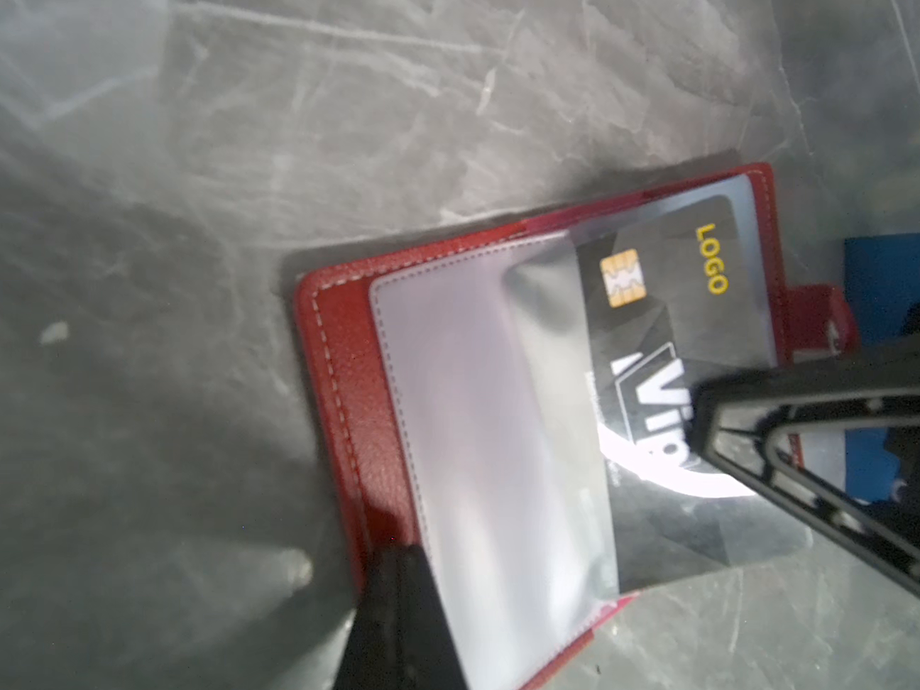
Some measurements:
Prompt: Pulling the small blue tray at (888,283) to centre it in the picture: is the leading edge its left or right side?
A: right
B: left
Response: B

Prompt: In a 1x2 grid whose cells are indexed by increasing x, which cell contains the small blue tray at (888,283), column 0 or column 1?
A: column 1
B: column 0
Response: A

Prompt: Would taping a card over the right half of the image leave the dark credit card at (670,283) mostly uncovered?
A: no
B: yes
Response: A

